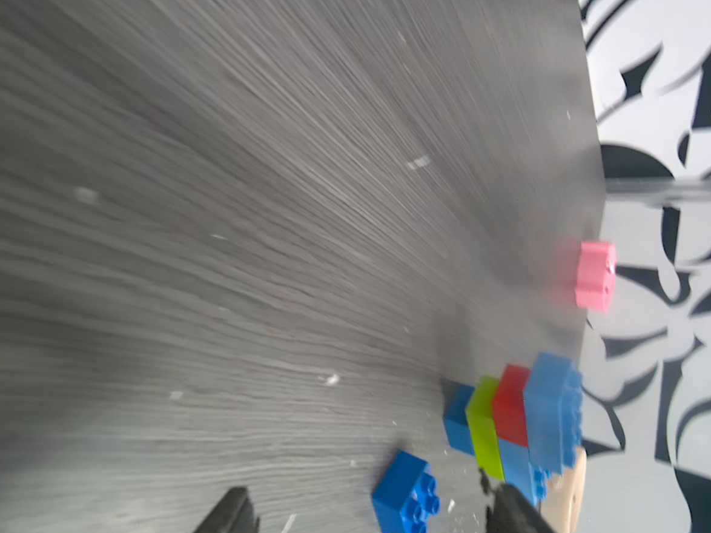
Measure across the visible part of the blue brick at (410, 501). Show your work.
Physical size ≈ 3.6 cm
Endpoints: (378, 485), (434, 514)
Size in pixels = √((434 - 378)² + (514 - 485)²) = 63 px
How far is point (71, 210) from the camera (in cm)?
9.5
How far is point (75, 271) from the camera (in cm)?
9.7
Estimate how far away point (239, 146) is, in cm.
12.9
